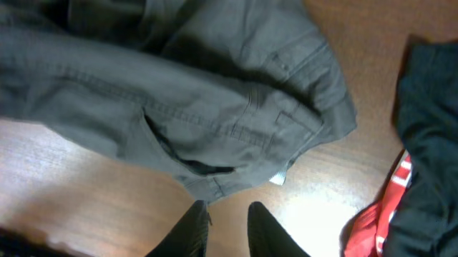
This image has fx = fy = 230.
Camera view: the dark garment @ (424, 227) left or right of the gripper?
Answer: right
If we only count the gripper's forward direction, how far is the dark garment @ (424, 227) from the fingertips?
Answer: 13.9 centimeters
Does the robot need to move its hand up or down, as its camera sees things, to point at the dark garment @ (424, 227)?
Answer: down
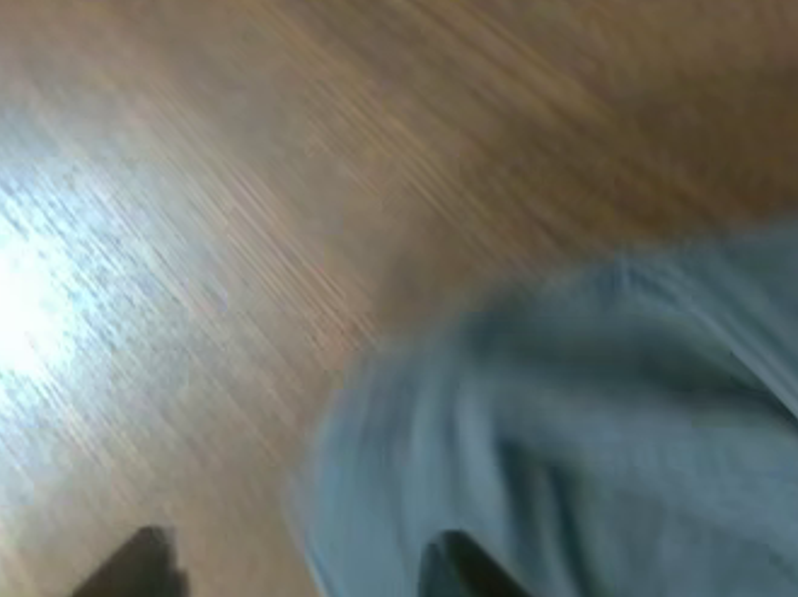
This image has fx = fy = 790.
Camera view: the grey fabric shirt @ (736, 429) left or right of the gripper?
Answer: right
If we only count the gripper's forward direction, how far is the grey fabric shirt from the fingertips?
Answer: 9.3 centimeters
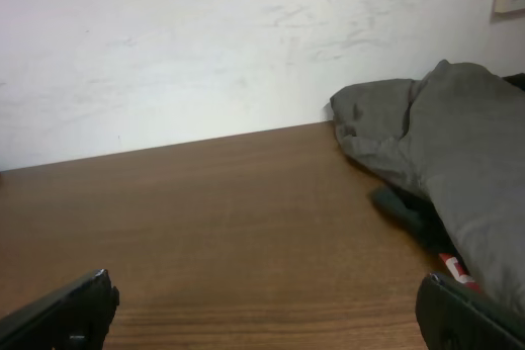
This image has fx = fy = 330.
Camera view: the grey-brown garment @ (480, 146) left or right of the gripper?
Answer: right
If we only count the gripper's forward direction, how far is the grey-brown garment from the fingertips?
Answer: 26.2 centimeters
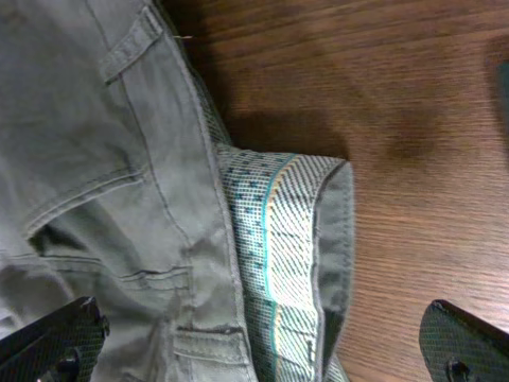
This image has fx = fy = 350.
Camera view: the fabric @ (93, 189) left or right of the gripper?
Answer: left
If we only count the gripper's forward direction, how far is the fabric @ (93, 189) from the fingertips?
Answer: 8.5 centimeters
